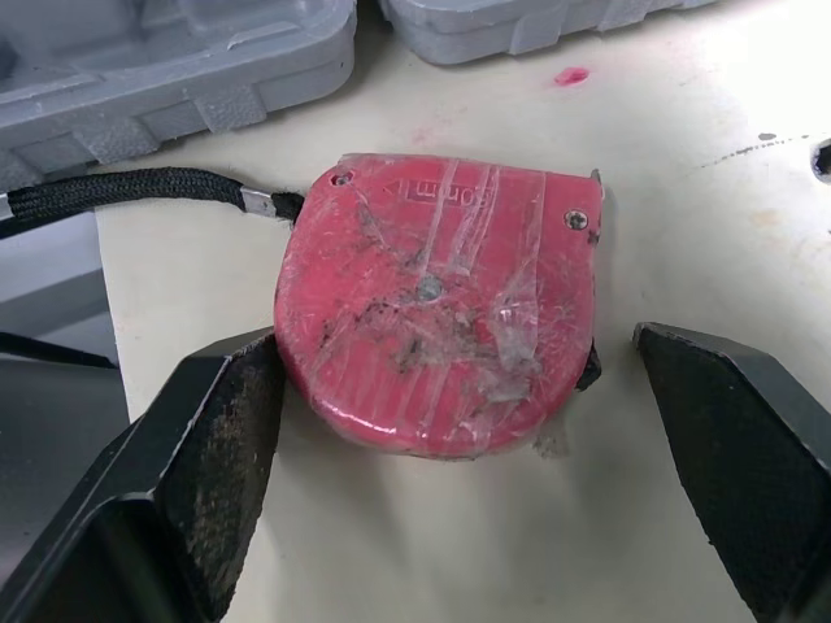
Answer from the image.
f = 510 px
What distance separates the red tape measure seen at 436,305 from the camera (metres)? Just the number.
0.085

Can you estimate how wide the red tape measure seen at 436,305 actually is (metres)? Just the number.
0.056

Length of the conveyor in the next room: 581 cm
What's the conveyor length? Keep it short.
581 cm

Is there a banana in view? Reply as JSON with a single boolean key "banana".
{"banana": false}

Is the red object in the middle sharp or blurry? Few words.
Mostly sharp

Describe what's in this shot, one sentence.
A worn red tape measure wrapped in clear tape, with a black cord attached, sits on a scuffed off-white surface between two dark gripper fingers, with gray plastic cases behind it.

